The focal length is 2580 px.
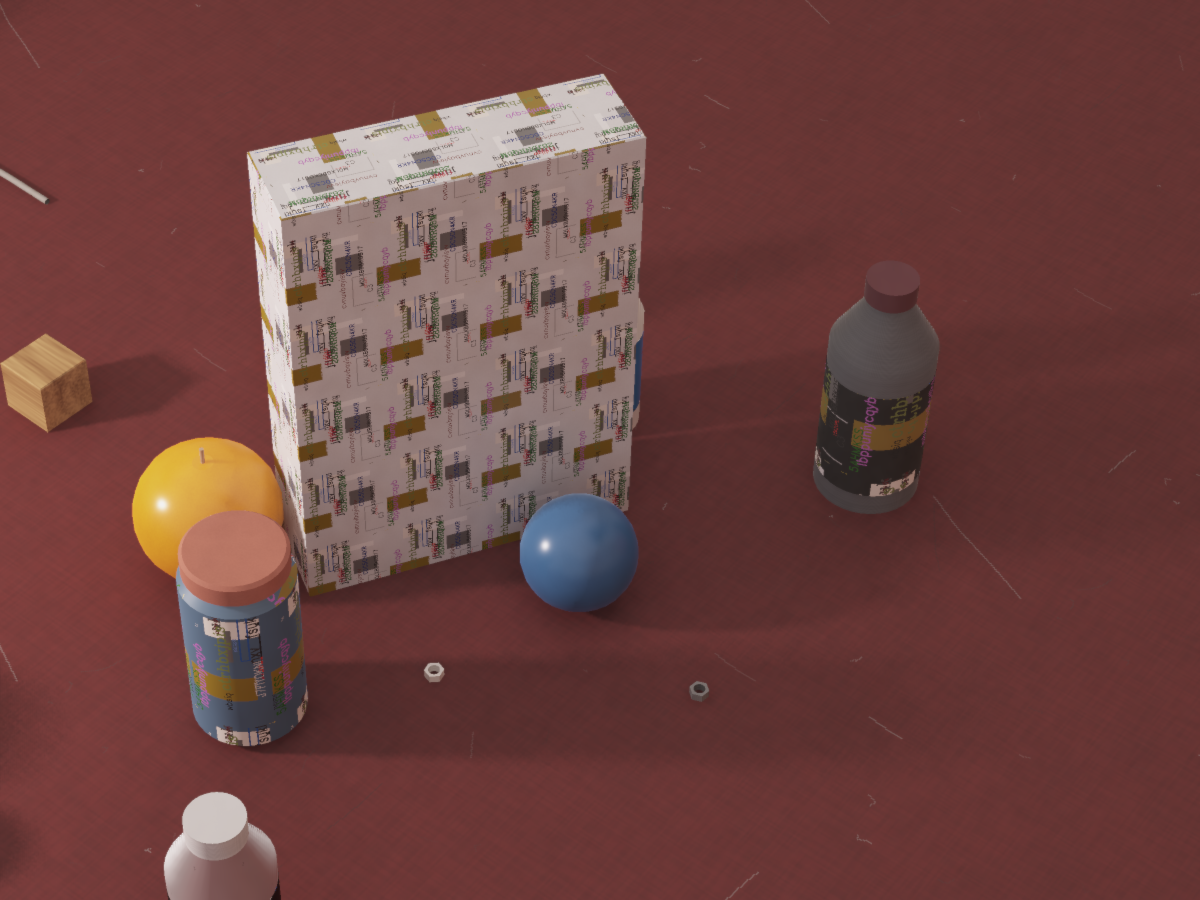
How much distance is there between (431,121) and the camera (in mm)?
1328

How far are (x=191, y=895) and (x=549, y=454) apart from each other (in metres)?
0.36

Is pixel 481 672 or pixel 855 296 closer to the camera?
pixel 481 672

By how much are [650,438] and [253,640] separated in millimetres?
335

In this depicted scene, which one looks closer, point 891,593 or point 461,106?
point 461,106

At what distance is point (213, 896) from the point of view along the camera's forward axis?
1210mm

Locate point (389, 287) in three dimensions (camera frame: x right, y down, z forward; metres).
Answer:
(-0.108, -0.083, 1.326)

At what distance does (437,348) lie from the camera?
53.89 inches

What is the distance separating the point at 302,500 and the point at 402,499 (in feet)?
0.20

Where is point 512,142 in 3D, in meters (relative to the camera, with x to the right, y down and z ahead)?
(-0.045, -0.157, 1.317)

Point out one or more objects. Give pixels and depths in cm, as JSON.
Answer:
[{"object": "bottle", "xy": [876, 395], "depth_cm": 145.5}, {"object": "block", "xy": [46, 382], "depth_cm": 153.1}]

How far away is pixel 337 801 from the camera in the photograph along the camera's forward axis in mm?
1361

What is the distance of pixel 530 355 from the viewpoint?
1.40m

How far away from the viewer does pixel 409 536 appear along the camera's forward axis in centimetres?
146.0

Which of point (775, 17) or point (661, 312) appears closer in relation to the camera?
point (661, 312)

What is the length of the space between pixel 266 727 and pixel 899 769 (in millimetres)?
339

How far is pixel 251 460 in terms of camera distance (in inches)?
56.73

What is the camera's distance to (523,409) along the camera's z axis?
142.6 centimetres
